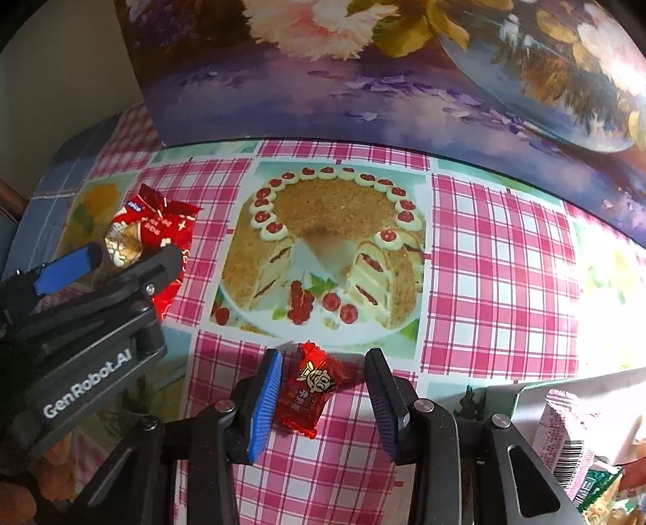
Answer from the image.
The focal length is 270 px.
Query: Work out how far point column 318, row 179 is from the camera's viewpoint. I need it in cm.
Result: 16.3cm
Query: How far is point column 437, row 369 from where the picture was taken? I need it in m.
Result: 0.117m
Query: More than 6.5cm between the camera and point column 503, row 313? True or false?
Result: True
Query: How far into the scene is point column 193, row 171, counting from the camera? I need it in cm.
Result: 18.2cm
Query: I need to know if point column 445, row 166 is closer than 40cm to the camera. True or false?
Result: True
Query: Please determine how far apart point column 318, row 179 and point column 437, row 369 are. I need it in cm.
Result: 13.1cm
